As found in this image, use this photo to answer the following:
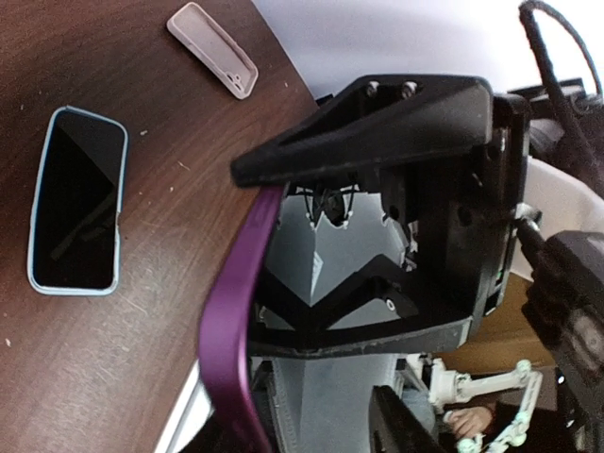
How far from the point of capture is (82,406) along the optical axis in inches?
7.10

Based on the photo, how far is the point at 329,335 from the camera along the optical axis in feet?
0.419

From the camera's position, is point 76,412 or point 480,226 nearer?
point 480,226

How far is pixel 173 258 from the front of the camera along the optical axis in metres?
0.285

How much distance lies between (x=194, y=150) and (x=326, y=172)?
0.285 meters

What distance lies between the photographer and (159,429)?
230 mm

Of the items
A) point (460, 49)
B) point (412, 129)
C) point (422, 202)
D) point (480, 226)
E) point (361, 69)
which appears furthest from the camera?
point (361, 69)

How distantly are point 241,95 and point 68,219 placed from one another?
282 millimetres

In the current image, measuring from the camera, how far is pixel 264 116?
0.443m

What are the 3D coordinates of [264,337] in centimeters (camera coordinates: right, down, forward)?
(-1.8, 4.1, 12.2)

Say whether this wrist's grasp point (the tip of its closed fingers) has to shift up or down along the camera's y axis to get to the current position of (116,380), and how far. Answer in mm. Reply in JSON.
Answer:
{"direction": "down", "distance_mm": 67}

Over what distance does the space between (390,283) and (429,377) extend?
2.926 feet

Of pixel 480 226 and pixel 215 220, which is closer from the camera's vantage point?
pixel 480 226

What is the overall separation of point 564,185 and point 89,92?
0.350 m

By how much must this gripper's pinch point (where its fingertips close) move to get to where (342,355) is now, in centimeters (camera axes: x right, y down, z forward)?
(1.2, -0.4, 3.1)

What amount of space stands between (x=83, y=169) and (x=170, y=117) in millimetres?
123

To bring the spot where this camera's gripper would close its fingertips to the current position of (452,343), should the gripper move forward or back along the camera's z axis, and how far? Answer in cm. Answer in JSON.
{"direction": "forward", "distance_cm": 3.5}

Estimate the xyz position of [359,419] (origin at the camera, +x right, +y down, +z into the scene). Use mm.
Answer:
(89, 337, 516)

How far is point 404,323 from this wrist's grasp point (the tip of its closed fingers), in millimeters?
54

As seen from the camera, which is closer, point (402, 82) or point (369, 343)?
point (402, 82)

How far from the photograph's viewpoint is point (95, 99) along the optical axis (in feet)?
0.751

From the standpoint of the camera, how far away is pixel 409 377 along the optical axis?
2.378 ft

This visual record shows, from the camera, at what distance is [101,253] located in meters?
0.214

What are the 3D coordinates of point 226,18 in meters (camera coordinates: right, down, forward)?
(-0.129, -0.333, 0.397)

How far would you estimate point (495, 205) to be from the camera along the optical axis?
10.3 centimetres

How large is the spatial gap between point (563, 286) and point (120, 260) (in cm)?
28.9

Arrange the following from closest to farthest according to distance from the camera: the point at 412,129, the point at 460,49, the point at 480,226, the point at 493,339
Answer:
the point at 412,129 < the point at 480,226 < the point at 460,49 < the point at 493,339
